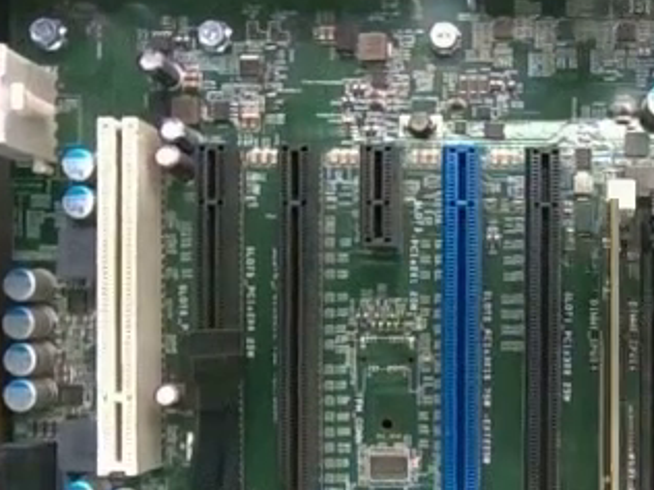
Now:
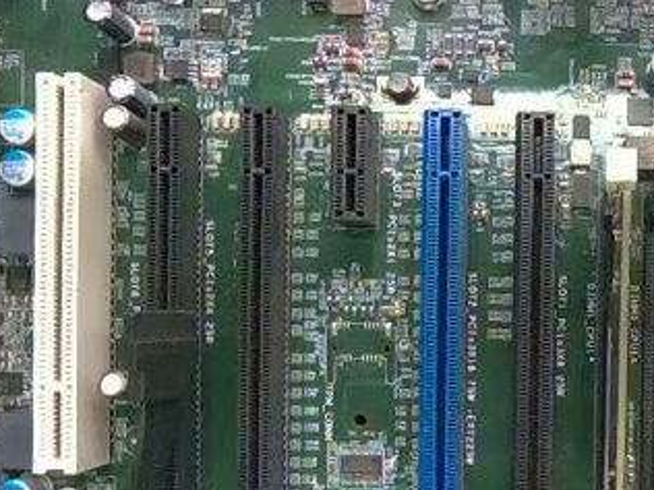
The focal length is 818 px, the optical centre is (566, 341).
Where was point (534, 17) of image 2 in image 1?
[540, 60]
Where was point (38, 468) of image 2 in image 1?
[102, 470]
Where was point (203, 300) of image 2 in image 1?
[245, 319]
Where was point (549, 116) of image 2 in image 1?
[555, 151]
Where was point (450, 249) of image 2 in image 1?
[467, 270]
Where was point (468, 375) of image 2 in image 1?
[484, 383]
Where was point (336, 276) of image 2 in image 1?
[364, 295]
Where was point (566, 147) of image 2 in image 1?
[570, 178]
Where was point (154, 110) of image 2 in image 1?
[201, 149]
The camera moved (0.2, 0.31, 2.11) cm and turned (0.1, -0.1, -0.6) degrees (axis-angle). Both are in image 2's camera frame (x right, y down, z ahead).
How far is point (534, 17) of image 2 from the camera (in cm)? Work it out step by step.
Match in image 1: (540, 60)
Lens distortion: small
Without the rotation = (540, 60) rotated by (-0.1, 0.1, 0.6) degrees = (544, 61)
Parallax in y = 61 − 17 = 44 px
Pixels from centre = 61 − 341 = -280 px
Depth = (focal length × move down − pixels from centre × move ahead) / parallax = (818 × 0.31 − (-280) × 2.11) / 44 = (253.58 − (-590.8)) / 44 = 844.38 / 44 = 19.2 cm
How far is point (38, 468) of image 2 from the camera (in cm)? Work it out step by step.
Match in image 1: (102, 470)
Lens distortion: too large to triangulate
Estimated depth ≈ 17.2 cm
